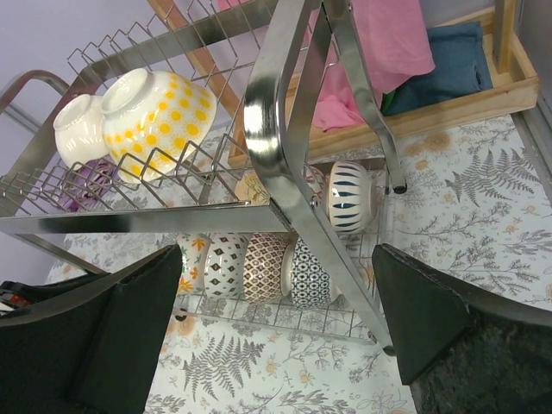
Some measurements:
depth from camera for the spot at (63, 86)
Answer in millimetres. The spot at (63, 86) is at a depth of 435 mm.
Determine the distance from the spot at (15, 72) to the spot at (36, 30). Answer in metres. The estimated distance from the spot at (36, 30) to the spot at (15, 72) is 0.164 m.
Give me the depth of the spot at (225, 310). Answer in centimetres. The z-distance from the camera to the spot at (225, 310) is 59.8 cm.
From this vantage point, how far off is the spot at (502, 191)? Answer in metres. The distance between the lens and the spot at (502, 191) is 0.499 m.
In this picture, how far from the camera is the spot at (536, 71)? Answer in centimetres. The spot at (536, 71) appears at a camera distance of 55.1 cm.
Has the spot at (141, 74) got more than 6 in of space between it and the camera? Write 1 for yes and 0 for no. 1
